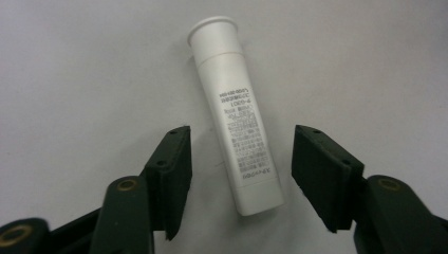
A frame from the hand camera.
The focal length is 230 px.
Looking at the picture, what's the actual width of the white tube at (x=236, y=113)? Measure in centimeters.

2.0 centimeters

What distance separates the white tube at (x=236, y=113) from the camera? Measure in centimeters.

10.0 centimeters

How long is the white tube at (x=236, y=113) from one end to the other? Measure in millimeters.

88 millimeters

